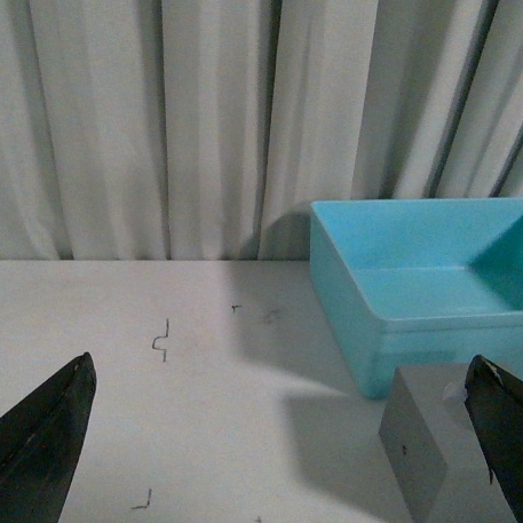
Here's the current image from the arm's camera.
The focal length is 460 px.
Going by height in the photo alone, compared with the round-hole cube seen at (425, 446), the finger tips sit higher.
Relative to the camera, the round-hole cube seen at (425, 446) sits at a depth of 31 cm.
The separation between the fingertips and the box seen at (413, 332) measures 31 cm.
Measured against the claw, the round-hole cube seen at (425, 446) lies right.
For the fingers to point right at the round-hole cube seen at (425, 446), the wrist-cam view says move down.
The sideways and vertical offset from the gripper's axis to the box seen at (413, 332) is 14 cm right and 17 cm down.
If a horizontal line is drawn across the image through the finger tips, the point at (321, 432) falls below it.
